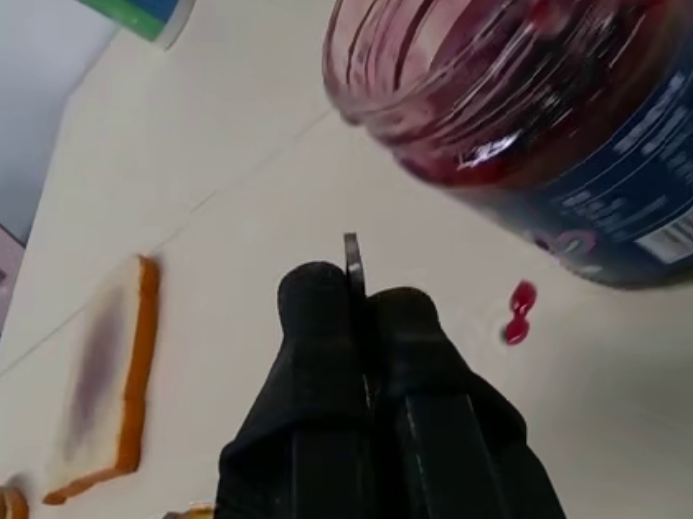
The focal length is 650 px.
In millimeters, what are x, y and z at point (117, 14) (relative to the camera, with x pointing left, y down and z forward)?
(177, -190, 493)

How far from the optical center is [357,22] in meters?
0.124

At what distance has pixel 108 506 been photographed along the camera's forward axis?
1.036 feet

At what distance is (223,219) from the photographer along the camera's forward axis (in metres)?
0.325

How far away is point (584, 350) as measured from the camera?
15.3cm

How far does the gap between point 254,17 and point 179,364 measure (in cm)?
21.5

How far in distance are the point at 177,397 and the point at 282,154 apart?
0.124 metres

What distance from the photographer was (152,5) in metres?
0.495

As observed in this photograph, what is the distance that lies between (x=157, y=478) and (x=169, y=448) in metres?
0.014

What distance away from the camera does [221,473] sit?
0.066m

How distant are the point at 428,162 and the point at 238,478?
6.5 centimetres

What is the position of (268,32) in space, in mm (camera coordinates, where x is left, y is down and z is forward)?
(44, -128, 368)

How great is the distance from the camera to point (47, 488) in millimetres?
360

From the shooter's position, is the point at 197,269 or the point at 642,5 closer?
the point at 642,5

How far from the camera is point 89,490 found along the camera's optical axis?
34.2 centimetres

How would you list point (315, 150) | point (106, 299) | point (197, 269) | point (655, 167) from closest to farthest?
1. point (655, 167)
2. point (315, 150)
3. point (197, 269)
4. point (106, 299)

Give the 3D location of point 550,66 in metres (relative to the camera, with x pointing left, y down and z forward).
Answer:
(-0.029, -0.027, 0.096)

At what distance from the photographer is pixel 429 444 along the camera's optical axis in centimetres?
6.5

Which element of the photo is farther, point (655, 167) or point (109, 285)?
point (109, 285)

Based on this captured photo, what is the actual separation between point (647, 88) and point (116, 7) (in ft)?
1.568

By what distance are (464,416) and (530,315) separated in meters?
0.104

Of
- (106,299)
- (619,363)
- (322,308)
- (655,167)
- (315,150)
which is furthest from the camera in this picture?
(106,299)

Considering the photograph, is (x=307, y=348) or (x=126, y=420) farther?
(x=126, y=420)
